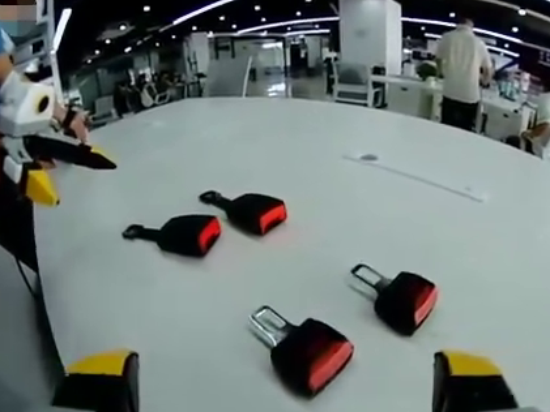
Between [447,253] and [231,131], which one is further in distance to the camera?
[231,131]

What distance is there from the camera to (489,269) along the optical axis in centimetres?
25.4

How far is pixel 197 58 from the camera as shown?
5.79m

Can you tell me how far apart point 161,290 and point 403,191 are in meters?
0.39

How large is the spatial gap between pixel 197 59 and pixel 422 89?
5.25m

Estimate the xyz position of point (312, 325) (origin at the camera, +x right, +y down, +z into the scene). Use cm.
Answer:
(2.9, 9.0, 19.3)

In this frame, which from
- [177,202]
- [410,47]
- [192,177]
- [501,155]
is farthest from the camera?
[410,47]

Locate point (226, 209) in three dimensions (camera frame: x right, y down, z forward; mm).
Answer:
(-65, 4, 368)

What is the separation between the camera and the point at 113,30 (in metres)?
4.67

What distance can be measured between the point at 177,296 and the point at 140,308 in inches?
1.66

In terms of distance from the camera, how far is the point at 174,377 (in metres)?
0.18

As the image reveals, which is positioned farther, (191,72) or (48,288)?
(191,72)

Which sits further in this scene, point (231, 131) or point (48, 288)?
point (231, 131)

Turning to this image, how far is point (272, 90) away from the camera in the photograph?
5.73m

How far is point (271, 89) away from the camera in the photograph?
5781 mm

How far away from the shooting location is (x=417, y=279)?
0.719 ft

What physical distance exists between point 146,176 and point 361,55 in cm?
492.8

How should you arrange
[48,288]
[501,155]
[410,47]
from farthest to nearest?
[410,47] → [501,155] → [48,288]

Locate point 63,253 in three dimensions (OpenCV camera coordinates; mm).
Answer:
(-331, 64, 333)

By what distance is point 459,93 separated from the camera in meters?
1.84

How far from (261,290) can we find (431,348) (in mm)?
171

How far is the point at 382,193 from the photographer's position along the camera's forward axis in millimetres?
418

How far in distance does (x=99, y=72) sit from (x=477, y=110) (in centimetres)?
692.4
